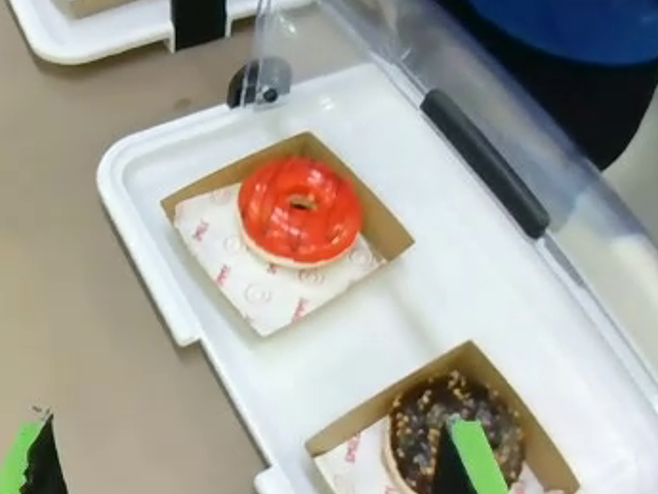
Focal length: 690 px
How far is the red donut at (298, 208) away from the chocolate donut at (418, 418)?
=> 18.2 cm.
Work out how far point (14, 23) is from the camera's viewpoint.
=> 60.7 cm.
distance camera the chocolate donut at (418, 418)
=> 42.6 cm.
Straight-line distance, point (426, 4) to point (649, 489)?
=> 38.6 cm.
